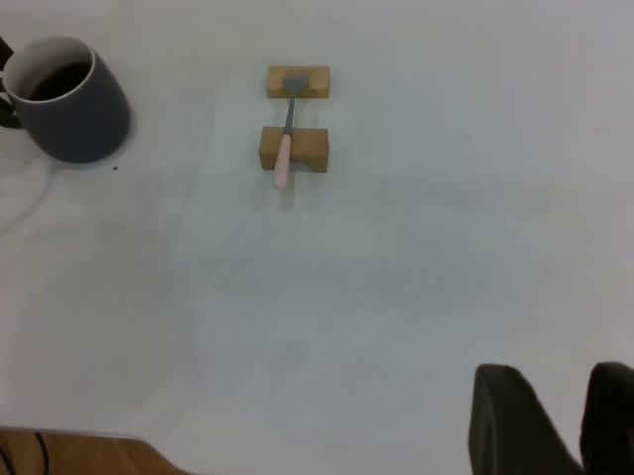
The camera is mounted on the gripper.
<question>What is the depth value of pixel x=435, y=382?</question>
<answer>About 469 mm.</answer>
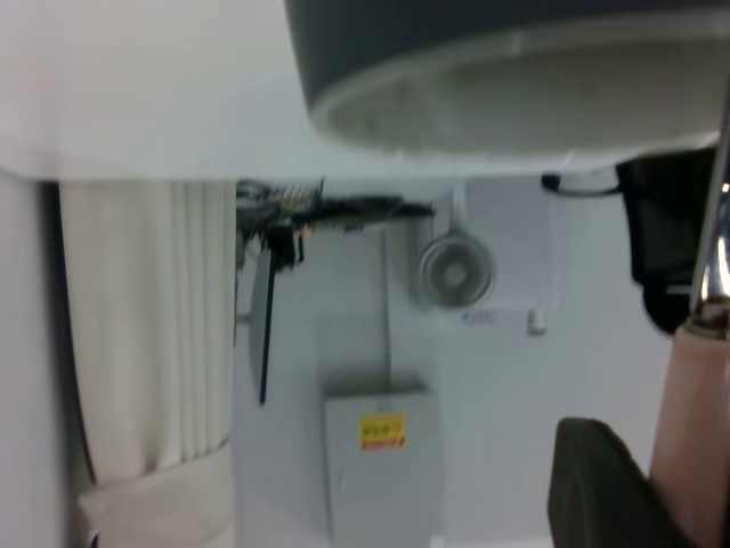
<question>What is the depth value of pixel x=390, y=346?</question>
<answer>About 2637 mm.</answer>
